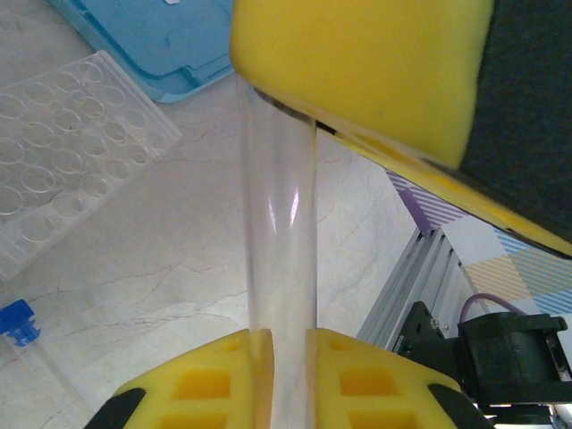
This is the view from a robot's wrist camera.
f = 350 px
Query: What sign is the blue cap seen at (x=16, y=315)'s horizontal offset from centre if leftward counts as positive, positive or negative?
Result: Positive
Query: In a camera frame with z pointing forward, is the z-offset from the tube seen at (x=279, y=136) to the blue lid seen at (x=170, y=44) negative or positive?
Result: Positive
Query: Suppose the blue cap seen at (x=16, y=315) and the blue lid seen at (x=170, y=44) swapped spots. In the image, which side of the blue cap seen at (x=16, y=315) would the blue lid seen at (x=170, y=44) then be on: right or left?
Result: Left
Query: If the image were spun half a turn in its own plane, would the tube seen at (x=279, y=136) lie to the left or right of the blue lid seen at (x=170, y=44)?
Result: Left
